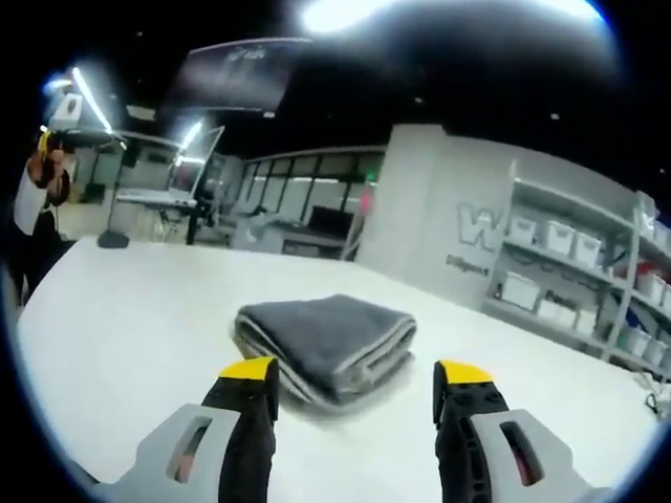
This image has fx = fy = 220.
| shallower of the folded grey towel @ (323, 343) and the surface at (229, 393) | The surface at (229, 393) |
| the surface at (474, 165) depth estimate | 225.5 centimetres |
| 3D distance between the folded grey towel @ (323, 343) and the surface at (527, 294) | 218.5 centimetres |
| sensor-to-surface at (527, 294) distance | 157.3 centimetres |
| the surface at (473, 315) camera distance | 68.9 centimetres |
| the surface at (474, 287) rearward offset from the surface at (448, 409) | 216.3 centimetres |
